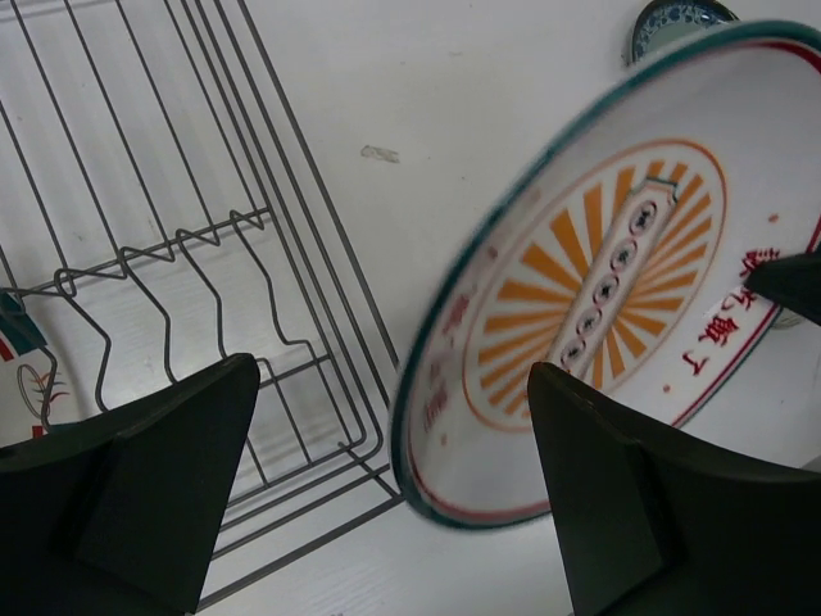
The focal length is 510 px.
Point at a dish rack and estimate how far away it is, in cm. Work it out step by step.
Location: (175, 240)
Edge pixels: (44, 328), (333, 206)
Span in the image = √((333 − 44)² + (328 − 206)²) = 314 px
True span ≈ 20.8 cm
Distance from the camera = focal length × true span / span in the image = 510 × 20.8 / 314 = 33.8 cm
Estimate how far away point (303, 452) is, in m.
0.351
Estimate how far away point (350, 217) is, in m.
0.382
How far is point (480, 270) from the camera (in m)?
0.139
